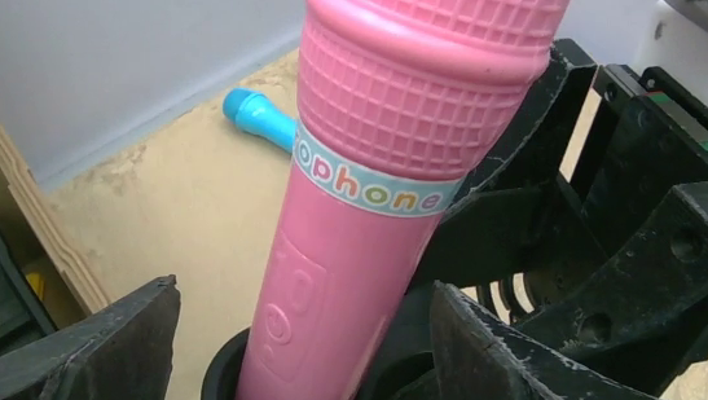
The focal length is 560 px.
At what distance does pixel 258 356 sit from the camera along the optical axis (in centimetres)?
14.0

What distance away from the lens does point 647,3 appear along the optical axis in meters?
0.705

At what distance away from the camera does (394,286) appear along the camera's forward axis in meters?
0.125

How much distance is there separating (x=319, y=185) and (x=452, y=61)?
0.036m

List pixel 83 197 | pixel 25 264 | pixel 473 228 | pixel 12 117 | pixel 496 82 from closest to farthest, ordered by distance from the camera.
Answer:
pixel 496 82
pixel 473 228
pixel 25 264
pixel 12 117
pixel 83 197

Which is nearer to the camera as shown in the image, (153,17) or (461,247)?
(461,247)

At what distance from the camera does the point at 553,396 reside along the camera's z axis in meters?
0.076

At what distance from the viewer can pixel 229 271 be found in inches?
21.74

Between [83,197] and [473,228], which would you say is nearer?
[473,228]

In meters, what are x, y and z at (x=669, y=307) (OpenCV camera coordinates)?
(0.074, 0.025, 0.131)

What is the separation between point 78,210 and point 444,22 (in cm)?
59.2

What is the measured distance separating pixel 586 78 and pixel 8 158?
402mm

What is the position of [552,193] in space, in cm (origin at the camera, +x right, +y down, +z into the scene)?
(7.1, -0.2, 20.2)

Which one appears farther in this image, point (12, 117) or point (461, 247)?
point (12, 117)

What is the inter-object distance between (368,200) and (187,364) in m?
0.440

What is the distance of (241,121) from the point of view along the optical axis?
0.642 meters

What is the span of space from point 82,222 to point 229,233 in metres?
0.158

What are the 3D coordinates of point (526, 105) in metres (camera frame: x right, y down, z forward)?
(0.058, -0.032, 0.190)

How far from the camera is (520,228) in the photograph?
0.216 m

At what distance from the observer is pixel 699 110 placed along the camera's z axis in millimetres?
153

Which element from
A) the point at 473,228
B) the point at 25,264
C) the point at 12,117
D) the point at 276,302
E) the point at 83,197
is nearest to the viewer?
the point at 276,302

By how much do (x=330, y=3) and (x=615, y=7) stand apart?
0.767 metres

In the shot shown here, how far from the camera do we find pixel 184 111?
2.248 ft
